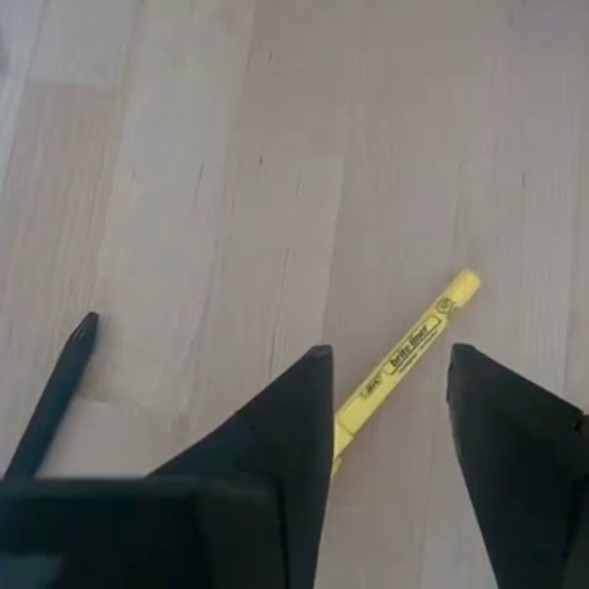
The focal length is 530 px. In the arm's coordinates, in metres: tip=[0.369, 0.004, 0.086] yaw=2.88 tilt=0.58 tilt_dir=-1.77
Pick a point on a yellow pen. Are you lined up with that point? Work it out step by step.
Yellow pen: at (401, 355)
Where the gripper would land: (381, 396)
Error right in the image ≈ 0.008 m
Error up in the image ≈ 0.014 m
Image right, in the arm's axes = (cos(yaw), sin(yaw)) = (cos(2.88), sin(2.88)) = (-0.966, 0.259)
Image up, in the arm's axes = (-sin(yaw), cos(yaw)) = (-0.259, -0.966)
Move = error right · image right + error up · image up = 0.008 · (-0.966, 0.259) + 0.014 · (-0.259, -0.966) = (-0.011, -0.011) m
Goal = tip + move = (0.369, 0.004) + (-0.011, -0.011) = (0.358, -0.007) m
Length of the move = √((-0.011)² + (-0.011)²) = 0.016 m
Lined up (within 0.02 m)? 0.016 < 0.02, so yes
